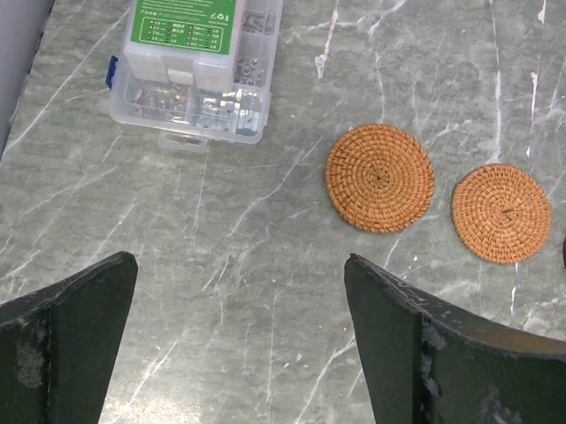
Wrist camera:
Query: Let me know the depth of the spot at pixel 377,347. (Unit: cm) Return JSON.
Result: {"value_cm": 11.2}
